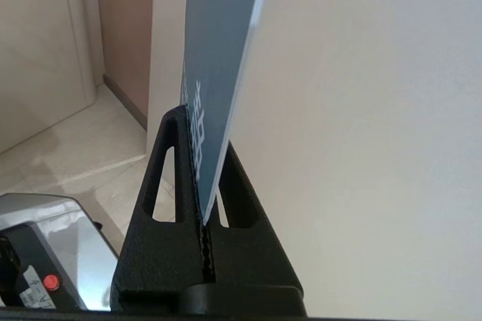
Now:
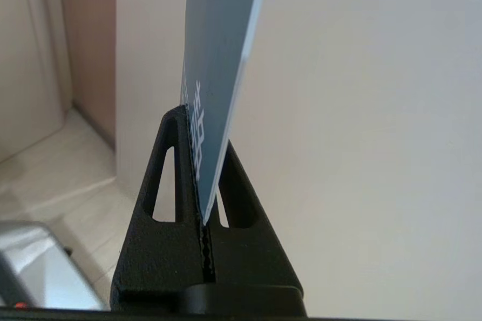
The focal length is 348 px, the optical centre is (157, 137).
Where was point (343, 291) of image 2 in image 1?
[381, 283]
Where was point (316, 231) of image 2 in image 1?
[356, 220]
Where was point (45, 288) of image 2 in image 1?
[77, 260]
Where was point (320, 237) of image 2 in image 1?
[361, 227]
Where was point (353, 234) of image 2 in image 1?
[399, 226]
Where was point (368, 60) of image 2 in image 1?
[439, 38]
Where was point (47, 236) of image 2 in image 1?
[79, 210]
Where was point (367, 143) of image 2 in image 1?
[426, 131]
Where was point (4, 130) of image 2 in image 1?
[37, 104]
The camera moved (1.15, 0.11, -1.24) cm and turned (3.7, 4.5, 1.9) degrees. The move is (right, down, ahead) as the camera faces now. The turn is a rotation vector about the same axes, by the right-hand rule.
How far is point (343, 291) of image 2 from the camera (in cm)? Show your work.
In image 1: (381, 283)
Lens distortion: small
Corrected for the turn = (381, 283) rotated by (-3.7, -4.5, -1.9) degrees = (355, 296)
Shift in x = 355 - 343 = 12 px
Pixels from centre = 355 - 157 = 198 px
Depth = (focal length * move right - pixels from centre * move ahead) / shift = (348 * 1.15 - 198 * (-1.24)) / 12 = (400.2 - (-245.52)) / 12 = 645.72 / 12 = 53.8 cm
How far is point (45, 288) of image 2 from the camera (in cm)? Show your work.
In image 1: (77, 260)
Lens distortion: small
Corrected for the turn = (77, 260) rotated by (-3.7, -4.5, -1.9) degrees = (50, 292)
Shift in x = 50 - 45 = 5 px, too small to triangulate
Estimated depth: about 64.9 cm
